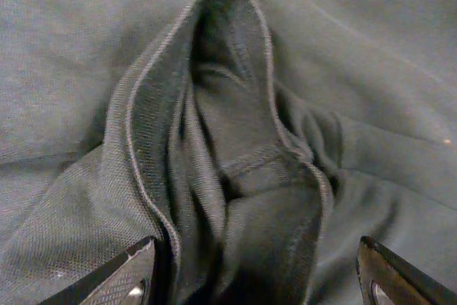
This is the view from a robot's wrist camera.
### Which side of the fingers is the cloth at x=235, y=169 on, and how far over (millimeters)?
11 mm to the left.

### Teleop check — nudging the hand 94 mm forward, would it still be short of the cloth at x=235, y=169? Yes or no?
No.

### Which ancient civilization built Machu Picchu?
The Inca

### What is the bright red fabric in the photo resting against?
The fabric is grey, not bright red.

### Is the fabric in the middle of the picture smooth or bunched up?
Bunched up

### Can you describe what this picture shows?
A close-up of crumpled grey fabric with stitched edges, with the dark tips of a gripper at the bottom left and right.

